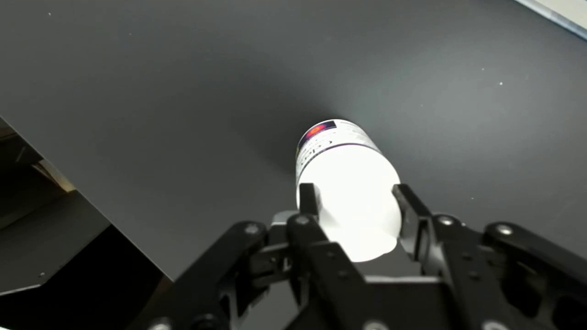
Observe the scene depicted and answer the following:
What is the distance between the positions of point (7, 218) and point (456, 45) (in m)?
1.11

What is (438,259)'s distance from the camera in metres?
0.11

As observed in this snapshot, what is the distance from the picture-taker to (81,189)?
0.909 feet

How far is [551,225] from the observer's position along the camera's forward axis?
0.26 meters

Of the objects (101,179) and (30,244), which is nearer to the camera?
(101,179)

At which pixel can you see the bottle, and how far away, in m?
[353,183], 0.158 m

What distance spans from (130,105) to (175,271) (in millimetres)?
151

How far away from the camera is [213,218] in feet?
0.92

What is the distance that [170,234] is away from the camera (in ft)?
0.95

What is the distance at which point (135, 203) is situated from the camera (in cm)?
27.9

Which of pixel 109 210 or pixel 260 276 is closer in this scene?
pixel 260 276

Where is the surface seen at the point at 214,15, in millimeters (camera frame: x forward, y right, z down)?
(220, -53, -99)

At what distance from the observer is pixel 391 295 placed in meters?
0.09

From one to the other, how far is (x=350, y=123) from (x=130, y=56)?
0.523 feet

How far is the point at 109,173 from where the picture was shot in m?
0.27

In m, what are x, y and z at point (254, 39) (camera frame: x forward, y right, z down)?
(0.224, -0.027, -0.085)

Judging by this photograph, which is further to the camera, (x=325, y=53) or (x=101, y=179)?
(x=101, y=179)

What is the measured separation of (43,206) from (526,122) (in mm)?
1173
